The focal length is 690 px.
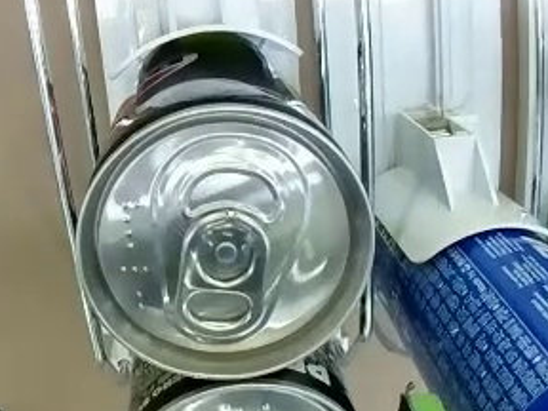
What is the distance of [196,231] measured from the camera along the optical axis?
4.52 inches

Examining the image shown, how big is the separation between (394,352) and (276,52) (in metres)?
0.134

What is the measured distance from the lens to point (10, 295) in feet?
0.817

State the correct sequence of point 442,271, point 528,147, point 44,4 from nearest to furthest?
point 442,271 → point 44,4 → point 528,147

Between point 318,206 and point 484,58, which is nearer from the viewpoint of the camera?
point 318,206

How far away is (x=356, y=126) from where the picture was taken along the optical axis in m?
0.235

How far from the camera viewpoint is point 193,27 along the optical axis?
21.1 centimetres

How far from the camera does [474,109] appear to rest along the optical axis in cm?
23.9

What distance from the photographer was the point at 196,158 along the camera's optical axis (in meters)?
0.112

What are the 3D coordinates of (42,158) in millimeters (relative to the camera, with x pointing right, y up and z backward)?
(-81, 17, -233)

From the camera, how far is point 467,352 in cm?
15.3

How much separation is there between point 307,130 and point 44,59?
5.52 inches

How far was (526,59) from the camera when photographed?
235 mm

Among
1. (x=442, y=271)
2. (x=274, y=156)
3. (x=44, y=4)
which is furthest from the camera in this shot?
(x=44, y=4)

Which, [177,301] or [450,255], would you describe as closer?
[177,301]

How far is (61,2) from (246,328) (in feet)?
0.472

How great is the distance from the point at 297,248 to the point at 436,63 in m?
0.137

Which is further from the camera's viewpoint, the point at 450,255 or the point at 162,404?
the point at 450,255

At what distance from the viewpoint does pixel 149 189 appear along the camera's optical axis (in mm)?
113

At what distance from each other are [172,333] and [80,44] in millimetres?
132

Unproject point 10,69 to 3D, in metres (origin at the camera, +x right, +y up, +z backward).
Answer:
(-0.089, 0.047, -0.220)

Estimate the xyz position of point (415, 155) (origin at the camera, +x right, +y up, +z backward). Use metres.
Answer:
(0.046, 0.016, -0.220)
